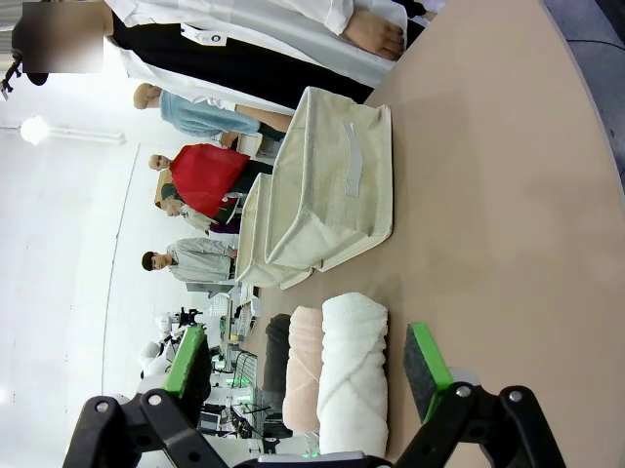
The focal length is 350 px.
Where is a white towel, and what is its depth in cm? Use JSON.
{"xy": [354, 374], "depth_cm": 39.1}
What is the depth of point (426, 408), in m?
0.105
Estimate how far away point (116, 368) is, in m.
3.753
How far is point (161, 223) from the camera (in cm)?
450.6
